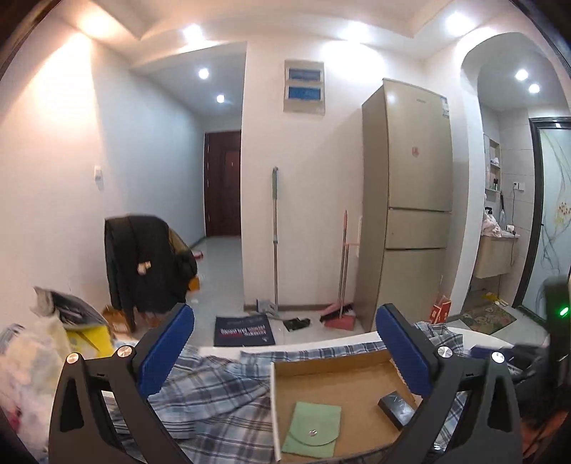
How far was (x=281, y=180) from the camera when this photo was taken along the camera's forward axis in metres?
1.595

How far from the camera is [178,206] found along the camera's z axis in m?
3.050

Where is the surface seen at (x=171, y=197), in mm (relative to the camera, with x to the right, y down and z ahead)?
(-1640, -627, 2819)

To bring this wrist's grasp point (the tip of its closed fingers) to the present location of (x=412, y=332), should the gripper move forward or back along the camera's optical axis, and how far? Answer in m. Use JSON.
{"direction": "back", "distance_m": 0.055}

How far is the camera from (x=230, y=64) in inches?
69.22

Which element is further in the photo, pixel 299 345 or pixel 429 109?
pixel 429 109

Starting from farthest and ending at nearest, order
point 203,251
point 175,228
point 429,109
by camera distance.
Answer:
1. point 203,251
2. point 175,228
3. point 429,109

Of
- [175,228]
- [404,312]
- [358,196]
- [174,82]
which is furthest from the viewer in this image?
[175,228]

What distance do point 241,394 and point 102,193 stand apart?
1.991 metres

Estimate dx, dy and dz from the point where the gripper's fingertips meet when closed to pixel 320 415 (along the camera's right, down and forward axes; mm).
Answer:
(52, 223, 114)

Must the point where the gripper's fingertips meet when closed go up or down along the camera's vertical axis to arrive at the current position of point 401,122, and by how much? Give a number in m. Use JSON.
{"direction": "up", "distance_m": 0.736}

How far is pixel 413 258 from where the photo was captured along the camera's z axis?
4.067 ft

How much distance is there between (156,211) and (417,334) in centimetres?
290.9

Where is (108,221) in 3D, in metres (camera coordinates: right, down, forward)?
(-1.118, -0.124, 1.049)

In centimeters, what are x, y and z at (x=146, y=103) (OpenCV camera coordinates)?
(-161.4, -159.7, 178.4)

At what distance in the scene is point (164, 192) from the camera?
8.530 ft

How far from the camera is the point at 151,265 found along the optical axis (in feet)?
3.866

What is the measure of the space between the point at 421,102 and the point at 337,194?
94.9 cm

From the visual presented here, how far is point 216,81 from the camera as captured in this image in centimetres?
216.2

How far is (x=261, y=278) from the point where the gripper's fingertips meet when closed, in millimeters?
1665

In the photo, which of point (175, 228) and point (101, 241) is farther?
point (175, 228)

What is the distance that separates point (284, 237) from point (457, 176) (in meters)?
1.501

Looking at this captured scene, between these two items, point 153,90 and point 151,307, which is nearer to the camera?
point 151,307

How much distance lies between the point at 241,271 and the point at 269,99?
199.5cm

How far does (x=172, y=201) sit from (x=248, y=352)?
3021 millimetres

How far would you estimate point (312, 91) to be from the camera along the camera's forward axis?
142.2 cm

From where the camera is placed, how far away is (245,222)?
166.0 centimetres
